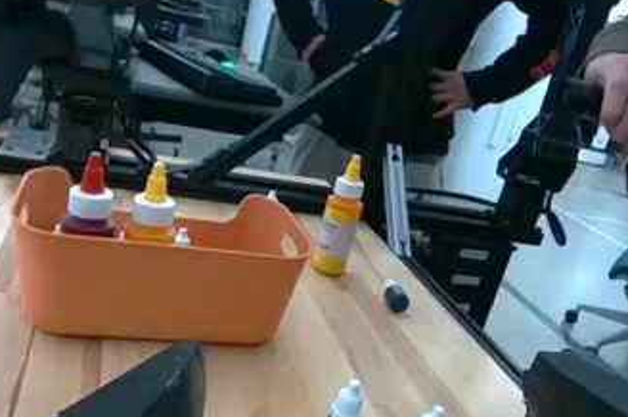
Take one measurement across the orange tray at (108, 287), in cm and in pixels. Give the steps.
True size ≈ 18.8 cm
Edge pixels: (14, 244), (295, 284)
Apparent size = √((295 − 14)² + (284 − 244)²) = 284 px
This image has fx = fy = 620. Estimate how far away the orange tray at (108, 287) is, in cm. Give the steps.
Depth = focal length × true size / apparent size = 620 × 18.8 / 284 = 41.0 cm
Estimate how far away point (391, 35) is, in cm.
73.9
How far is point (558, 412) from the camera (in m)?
0.09
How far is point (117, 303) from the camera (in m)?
0.42
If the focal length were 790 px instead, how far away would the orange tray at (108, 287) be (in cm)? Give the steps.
Depth = focal length × true size / apparent size = 790 × 18.8 / 284 = 52.3 cm
